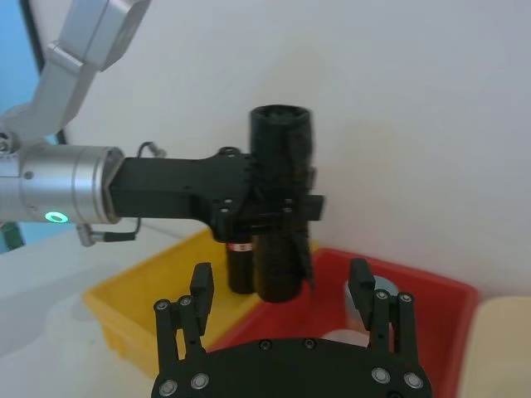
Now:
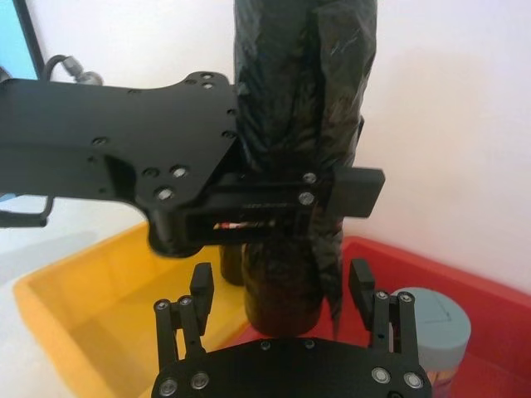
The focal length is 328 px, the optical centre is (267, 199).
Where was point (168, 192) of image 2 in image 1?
[226, 209]
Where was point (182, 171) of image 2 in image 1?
[229, 200]
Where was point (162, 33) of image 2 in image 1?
[170, 106]
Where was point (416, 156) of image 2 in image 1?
[356, 187]
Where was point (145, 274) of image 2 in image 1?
[167, 288]
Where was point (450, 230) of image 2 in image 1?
[383, 235]
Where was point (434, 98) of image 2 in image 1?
[361, 150]
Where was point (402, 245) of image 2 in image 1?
[355, 249]
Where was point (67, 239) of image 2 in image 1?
[95, 269]
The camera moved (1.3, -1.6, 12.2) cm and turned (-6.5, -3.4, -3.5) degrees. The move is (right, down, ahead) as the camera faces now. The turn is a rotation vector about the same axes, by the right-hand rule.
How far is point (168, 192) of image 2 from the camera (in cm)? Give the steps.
In image 1: (226, 209)
Lens distortion: small
Corrected for the turn = (226, 209) rotated by (6.5, 3.4, 3.5) degrees = (246, 170)
Disparity in x = 246 - 168 = 78 px
Pixels from centre = 246 - 267 = -21 px
Depth = (focal length · move right - pixels from centre · move ahead) / disparity = (328 · 1.3 - (-21) · 12.2) / 78 = (426.4 - (-256.2)) / 78 = 682.6 / 78 = 8.8 cm
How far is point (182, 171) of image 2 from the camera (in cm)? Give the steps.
In image 1: (229, 200)
Lens distortion: small
Corrected for the turn = (229, 200) rotated by (6.5, 3.4, 3.5) degrees = (250, 161)
Disparity in x = 250 - 182 = 68 px
Pixels from centre = 250 - 267 = -17 px
Depth = (focal length · move right - pixels from centre · move ahead) / disparity = (328 · 1.3 - (-17) · 12.2) / 68 = (426.4 - (-207.4)) / 68 = 633.8 / 68 = 9.3 cm
